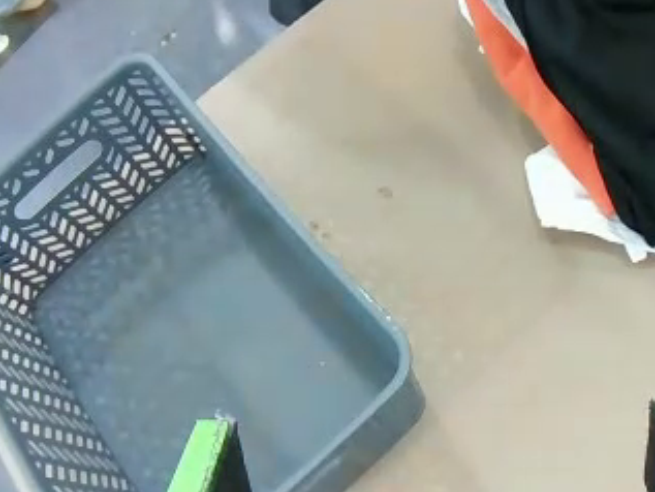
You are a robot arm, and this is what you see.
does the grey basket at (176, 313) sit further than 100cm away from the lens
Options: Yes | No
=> No
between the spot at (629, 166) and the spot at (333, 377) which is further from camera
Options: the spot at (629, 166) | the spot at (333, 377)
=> the spot at (333, 377)
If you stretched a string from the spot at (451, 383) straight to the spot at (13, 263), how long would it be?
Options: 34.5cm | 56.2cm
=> 34.5cm
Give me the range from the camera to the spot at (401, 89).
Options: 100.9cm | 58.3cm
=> 58.3cm
